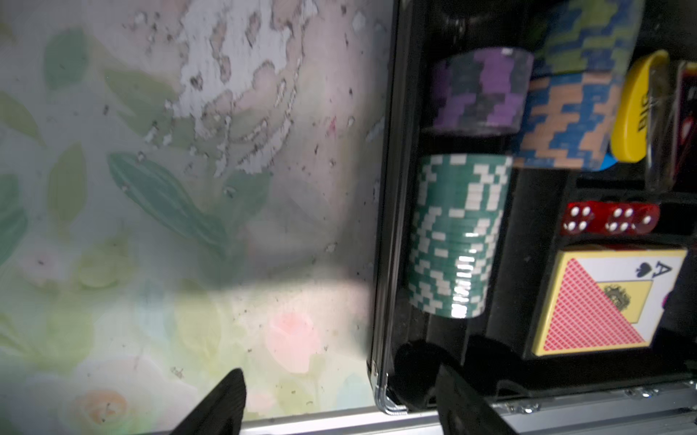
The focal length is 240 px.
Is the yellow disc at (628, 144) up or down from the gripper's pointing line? up
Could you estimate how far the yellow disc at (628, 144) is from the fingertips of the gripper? around 16.4 cm
